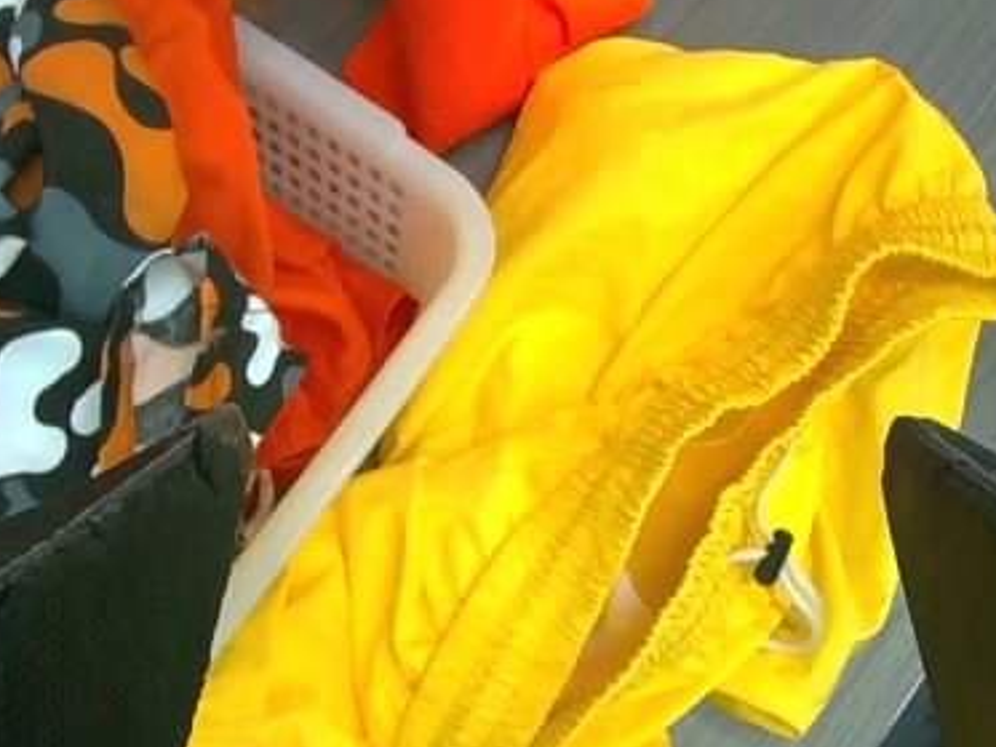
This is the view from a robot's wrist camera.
Does a leftward nudge carry the white drawstring at (802, 593) toward the centre or away from the centre of the image?
a: toward the centre
b: away from the centre
-> a
If the wrist turned the camera toward the white drawstring at (802, 593), would it be turning left or right?
a: right
b: left
-> a
